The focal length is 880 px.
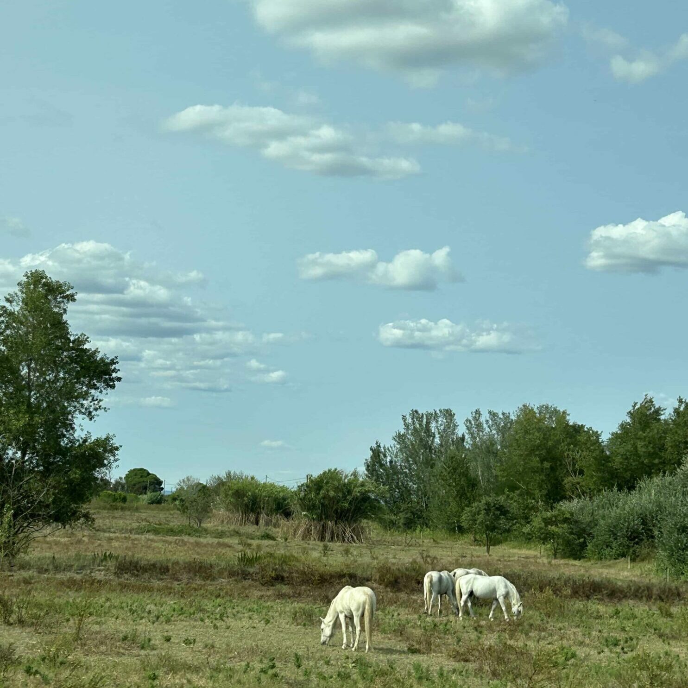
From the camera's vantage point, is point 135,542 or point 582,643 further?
point 135,542

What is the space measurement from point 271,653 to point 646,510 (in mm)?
36669

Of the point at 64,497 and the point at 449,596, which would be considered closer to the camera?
the point at 449,596

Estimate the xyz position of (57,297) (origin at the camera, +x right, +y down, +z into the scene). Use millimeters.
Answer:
(-11128, -1801, 34125)

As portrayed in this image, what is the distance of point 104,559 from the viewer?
3259cm

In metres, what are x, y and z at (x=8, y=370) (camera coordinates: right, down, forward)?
(-12.43, 0.98, 32.53)

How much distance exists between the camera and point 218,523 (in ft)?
213

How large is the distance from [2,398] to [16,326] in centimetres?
279

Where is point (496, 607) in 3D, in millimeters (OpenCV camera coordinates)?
(4413, 7596, 25344)

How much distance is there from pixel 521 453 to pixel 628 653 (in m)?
61.5

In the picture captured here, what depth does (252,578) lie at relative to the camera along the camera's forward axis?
29750mm

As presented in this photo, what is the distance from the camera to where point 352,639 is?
18000 millimetres

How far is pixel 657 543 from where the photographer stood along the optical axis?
42031 mm

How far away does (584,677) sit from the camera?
15.0 m

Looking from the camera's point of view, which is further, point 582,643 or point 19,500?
point 19,500

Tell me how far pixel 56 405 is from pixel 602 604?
67.6 feet

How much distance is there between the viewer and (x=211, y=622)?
20.4 metres

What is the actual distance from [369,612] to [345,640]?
1.04m

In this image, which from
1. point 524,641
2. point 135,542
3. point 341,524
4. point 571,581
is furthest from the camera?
point 341,524

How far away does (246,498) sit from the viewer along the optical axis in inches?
2532

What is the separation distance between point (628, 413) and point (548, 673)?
2332 inches

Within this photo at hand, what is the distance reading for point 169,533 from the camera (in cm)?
5281

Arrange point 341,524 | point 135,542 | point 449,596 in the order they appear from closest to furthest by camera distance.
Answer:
point 449,596, point 135,542, point 341,524
